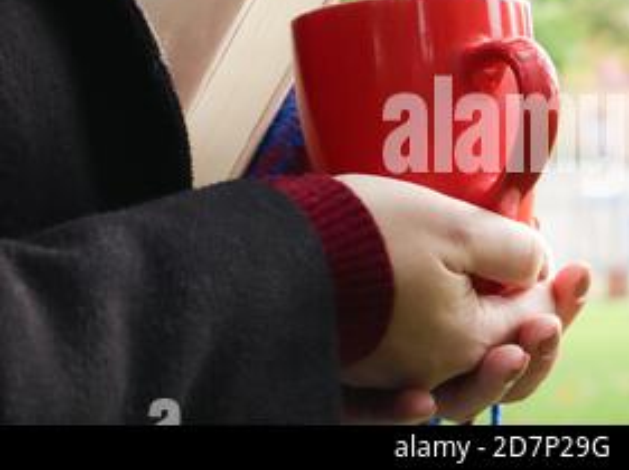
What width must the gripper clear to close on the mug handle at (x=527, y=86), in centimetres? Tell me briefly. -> The mug handle at (x=527, y=86) has a width of 3.5 centimetres.
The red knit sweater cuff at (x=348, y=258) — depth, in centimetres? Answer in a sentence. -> The camera sees the red knit sweater cuff at (x=348, y=258) at a depth of 68.5 centimetres.
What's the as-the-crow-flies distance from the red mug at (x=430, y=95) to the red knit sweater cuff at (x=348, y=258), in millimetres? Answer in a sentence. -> The segment joining the red mug at (x=430, y=95) and the red knit sweater cuff at (x=348, y=258) has a length of 102 millimetres.
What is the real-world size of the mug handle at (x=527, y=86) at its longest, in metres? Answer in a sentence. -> The true length of the mug handle at (x=527, y=86), not its pixel size, is 0.067 metres.
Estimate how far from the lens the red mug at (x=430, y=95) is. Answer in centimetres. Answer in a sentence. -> The camera sees the red mug at (x=430, y=95) at a depth of 76.3 centimetres.
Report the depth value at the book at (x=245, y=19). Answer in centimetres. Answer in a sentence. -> The estimated depth of the book at (x=245, y=19) from the camera is 79.9 centimetres.
